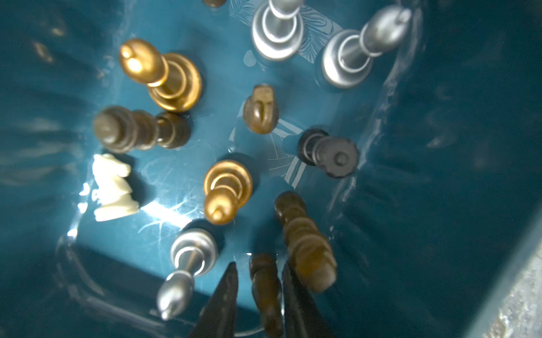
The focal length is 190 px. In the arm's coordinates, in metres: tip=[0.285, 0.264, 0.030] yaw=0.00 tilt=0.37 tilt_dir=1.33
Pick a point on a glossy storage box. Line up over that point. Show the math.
Glossy storage box: pixel (430, 223)
Where the gripper would land: (263, 265)
Gap right in the image ≈ 0.058 m
Gap up in the image ≈ 0.034 m
Image right, in the arm's axes = (cos(yaw), sin(yaw)) = (cos(0.00), sin(0.00)) = (1.000, 0.000)
Image up, in the arm's axes = (-sin(yaw), cos(yaw)) = (0.000, 1.000)
Move = gap right × image right + gap up × image up = 0.058 × (1.000, 0.000) + 0.034 × (0.000, 1.000) = (0.058, 0.034) m
Goal = tip + move = (0.285, 0.264) + (0.058, 0.034) = (0.343, 0.298) m
Length of the move = √(0.058² + 0.034²) = 0.067 m
Lined up before the move (within 0.02 m)? 0.067 ≥ 0.02, so no
